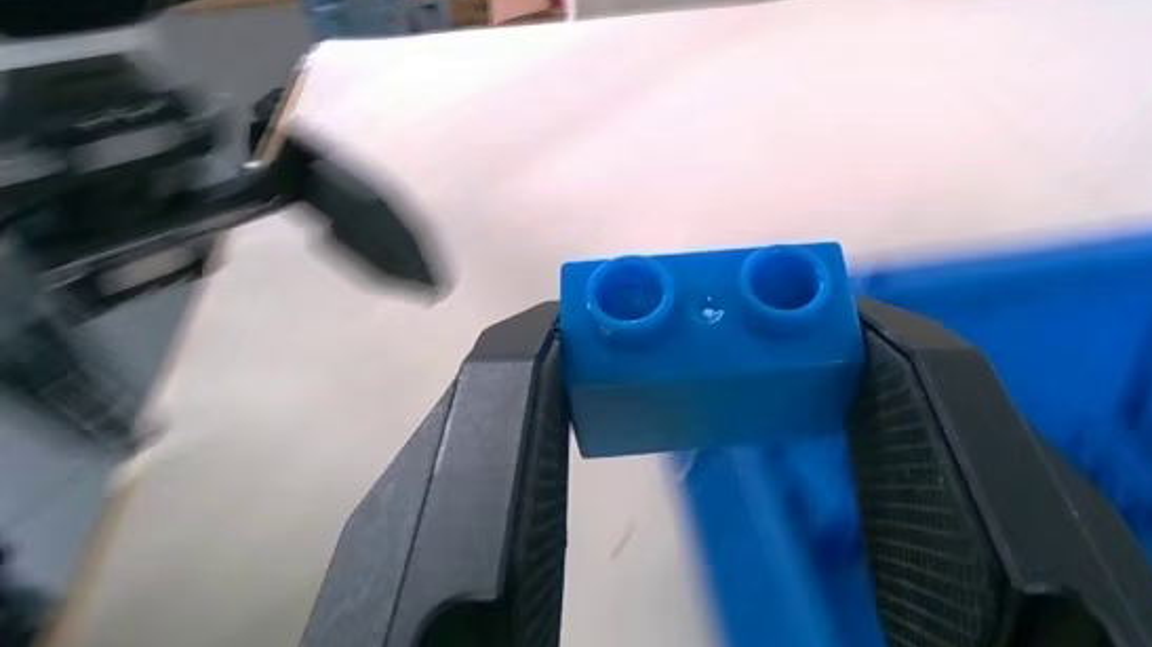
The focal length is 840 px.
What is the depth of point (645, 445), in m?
0.098
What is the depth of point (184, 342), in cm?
31.3
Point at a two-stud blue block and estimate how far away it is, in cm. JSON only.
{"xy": [714, 348], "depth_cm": 8.8}
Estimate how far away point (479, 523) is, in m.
0.062
